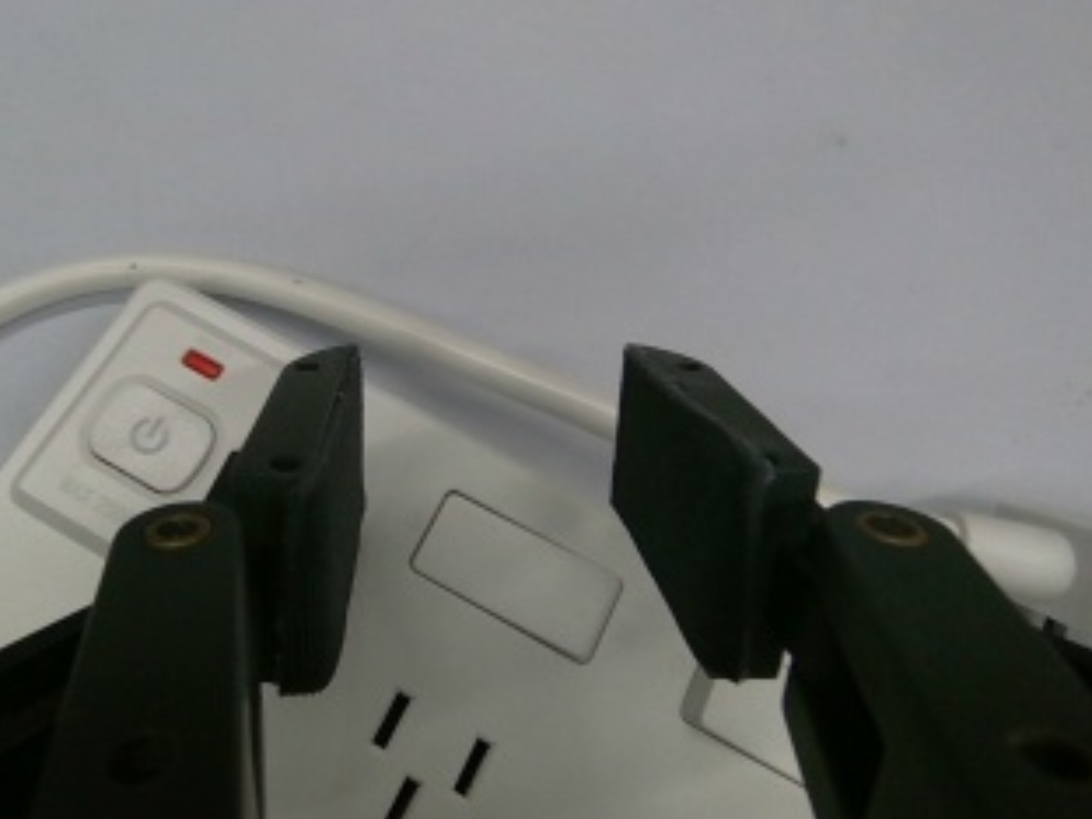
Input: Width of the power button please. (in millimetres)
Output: 17 mm
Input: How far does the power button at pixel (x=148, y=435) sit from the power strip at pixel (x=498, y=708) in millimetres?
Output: 65 mm
